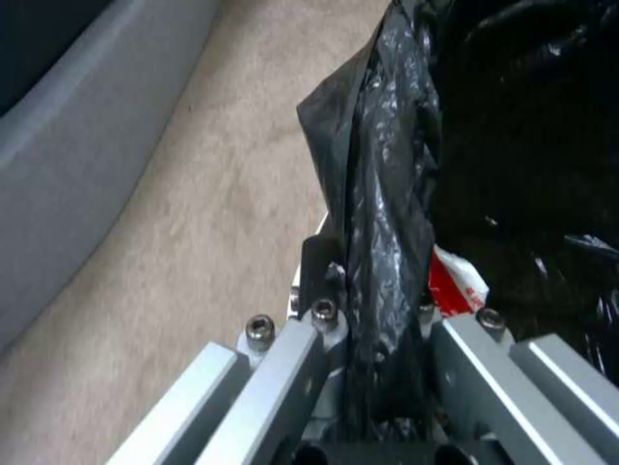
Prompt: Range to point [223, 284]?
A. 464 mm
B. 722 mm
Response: A.

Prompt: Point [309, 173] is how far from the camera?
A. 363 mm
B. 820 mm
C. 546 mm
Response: C.

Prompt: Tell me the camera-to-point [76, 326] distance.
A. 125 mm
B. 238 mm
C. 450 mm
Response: C.

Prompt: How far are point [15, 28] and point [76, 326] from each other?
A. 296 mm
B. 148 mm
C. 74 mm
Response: A.

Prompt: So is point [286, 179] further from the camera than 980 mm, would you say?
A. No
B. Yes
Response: A.

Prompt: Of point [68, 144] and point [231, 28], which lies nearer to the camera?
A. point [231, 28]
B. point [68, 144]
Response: B.

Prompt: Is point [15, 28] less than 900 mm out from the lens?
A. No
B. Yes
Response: B.

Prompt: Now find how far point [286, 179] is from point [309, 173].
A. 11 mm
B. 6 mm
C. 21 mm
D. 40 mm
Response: D.

